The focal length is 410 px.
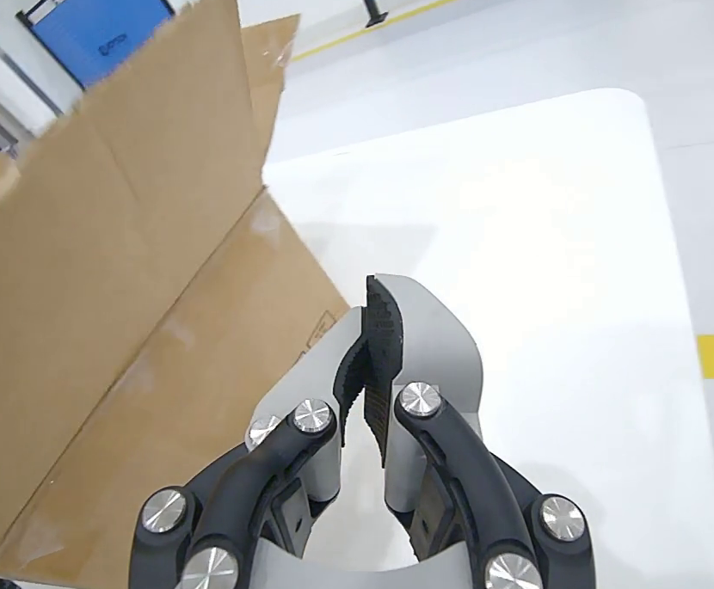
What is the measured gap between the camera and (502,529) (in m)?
0.06

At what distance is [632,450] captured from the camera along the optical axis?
0.733ft

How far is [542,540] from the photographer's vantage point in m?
0.06

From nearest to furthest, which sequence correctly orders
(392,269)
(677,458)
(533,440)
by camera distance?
(677,458)
(533,440)
(392,269)

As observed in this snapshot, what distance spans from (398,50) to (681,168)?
1.79 metres

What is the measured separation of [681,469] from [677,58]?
1681 mm

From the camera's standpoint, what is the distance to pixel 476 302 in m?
0.34

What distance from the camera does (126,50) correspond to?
3261 millimetres

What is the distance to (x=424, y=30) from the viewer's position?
236.5 cm

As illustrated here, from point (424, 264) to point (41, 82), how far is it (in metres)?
4.35

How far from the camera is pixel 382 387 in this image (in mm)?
103

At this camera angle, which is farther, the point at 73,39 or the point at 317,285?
the point at 73,39

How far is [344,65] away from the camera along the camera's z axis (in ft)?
8.42

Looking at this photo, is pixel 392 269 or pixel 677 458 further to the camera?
pixel 392 269

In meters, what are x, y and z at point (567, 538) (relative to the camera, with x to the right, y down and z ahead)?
(0.033, 0.040, 0.063)

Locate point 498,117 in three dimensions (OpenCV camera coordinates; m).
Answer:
(0.161, -0.207, 0.477)

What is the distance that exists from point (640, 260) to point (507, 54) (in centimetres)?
187.7

